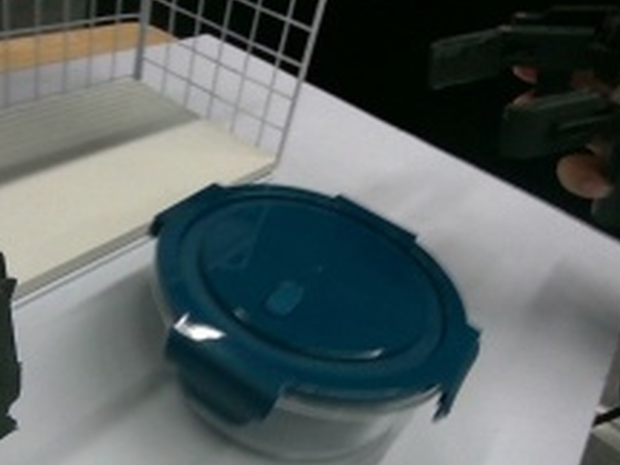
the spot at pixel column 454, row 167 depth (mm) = 605
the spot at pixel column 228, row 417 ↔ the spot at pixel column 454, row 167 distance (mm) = 419
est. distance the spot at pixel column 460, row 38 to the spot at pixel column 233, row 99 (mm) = 287
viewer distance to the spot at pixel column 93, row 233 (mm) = 350
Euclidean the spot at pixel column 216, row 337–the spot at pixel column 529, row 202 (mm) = 432
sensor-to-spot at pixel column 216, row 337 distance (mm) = 236
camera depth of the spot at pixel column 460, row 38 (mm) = 345
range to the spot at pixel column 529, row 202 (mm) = 591
